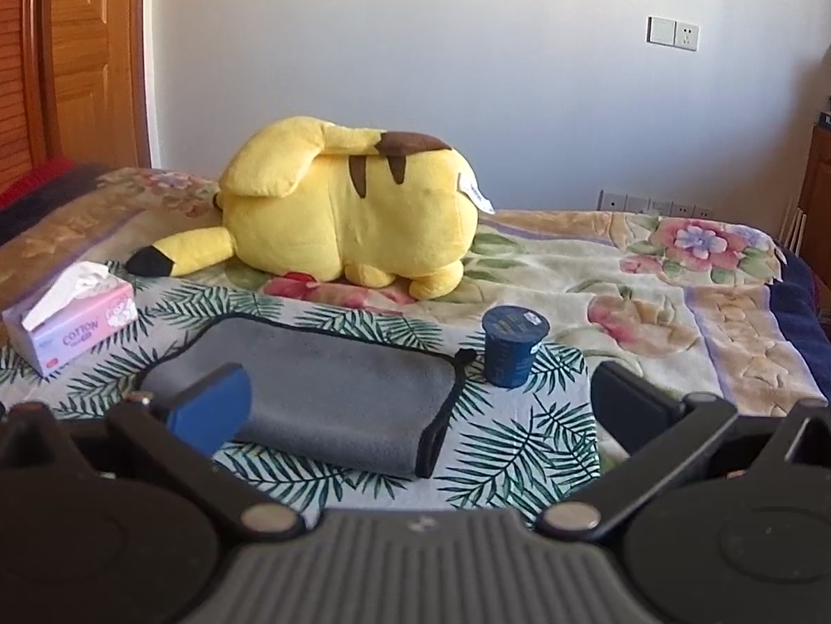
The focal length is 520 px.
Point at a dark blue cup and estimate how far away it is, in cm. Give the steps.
Position in the image: (515, 330)
Edges: (516, 305), (516, 386)
Size in pixels = 386 - 305 = 81 px
Actual size ≈ 8.4 cm
Distance from the camera = focal length * actual size / size in pixels = 520 * 8.4 / 81 = 53.9 cm
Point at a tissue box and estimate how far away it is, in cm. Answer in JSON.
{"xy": [86, 321], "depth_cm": 48.5}
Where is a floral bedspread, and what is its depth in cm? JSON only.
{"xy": [670, 299], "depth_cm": 71.6}
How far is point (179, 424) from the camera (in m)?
0.09
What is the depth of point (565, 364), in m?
0.55
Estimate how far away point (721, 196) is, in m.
1.54
